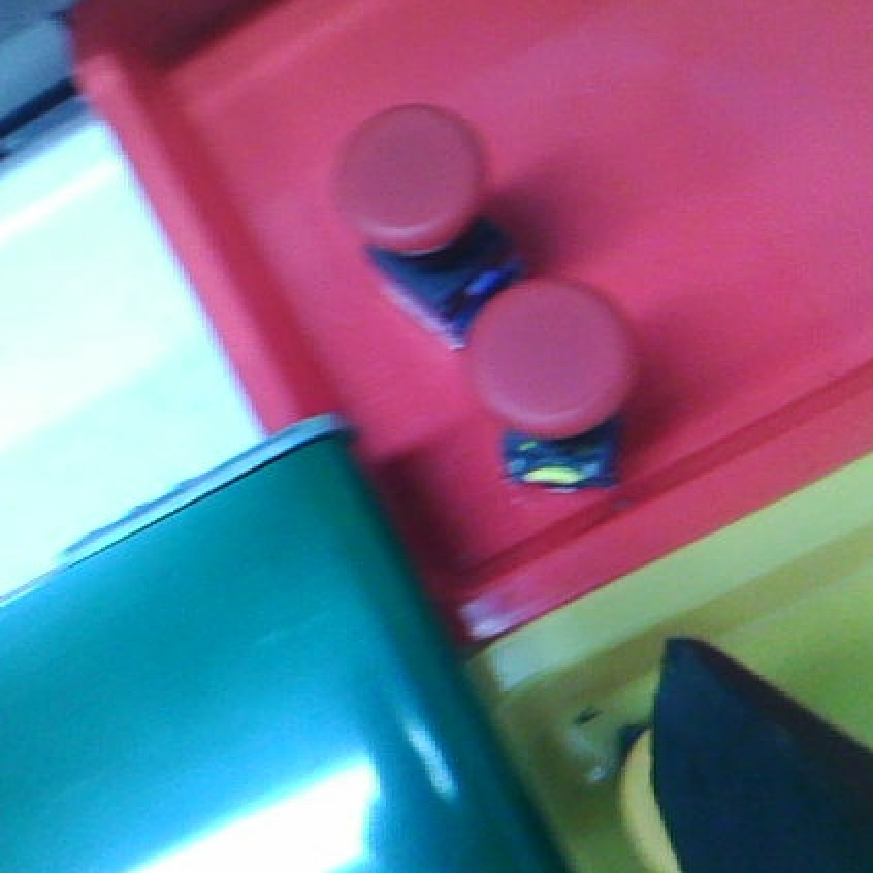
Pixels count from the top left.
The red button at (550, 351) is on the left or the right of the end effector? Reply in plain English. Right, as far as I can tell.
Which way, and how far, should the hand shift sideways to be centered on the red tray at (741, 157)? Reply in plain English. 4.9 in to the right or so.
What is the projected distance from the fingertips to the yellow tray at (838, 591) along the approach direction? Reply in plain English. 5.6 in in the pointing direction.
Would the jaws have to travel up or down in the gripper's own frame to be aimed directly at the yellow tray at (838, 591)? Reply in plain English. The gripper should go down.
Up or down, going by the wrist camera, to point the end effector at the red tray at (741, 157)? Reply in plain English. I'd say up.
